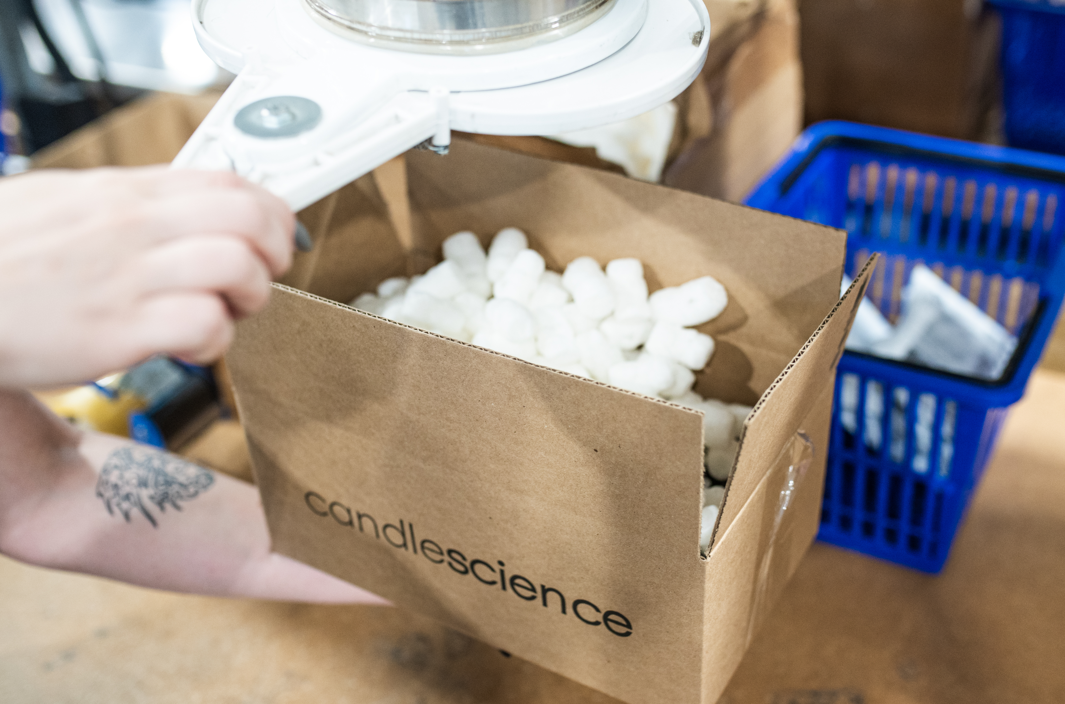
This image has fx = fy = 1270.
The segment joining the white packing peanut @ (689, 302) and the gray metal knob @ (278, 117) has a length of 26.5 centimeters.
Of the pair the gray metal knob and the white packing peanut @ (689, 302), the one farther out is the white packing peanut.
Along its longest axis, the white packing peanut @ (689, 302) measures 4.3 centimeters.
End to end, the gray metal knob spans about 3.7 centimeters.
